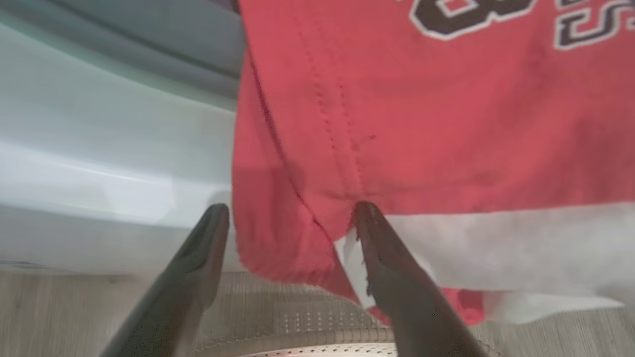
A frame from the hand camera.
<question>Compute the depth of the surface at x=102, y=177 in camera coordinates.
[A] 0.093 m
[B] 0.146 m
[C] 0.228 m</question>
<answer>[B] 0.146 m</answer>
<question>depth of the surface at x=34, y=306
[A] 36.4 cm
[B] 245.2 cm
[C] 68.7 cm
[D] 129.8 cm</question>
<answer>[A] 36.4 cm</answer>
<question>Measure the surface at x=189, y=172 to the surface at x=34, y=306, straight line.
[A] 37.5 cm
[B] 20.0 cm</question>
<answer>[A] 37.5 cm</answer>
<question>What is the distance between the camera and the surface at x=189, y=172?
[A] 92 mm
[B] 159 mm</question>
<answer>[B] 159 mm</answer>
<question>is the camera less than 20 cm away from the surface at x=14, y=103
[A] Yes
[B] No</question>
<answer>[A] Yes</answer>
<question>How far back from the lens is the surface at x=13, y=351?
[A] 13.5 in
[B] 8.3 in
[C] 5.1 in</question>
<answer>[A] 13.5 in</answer>
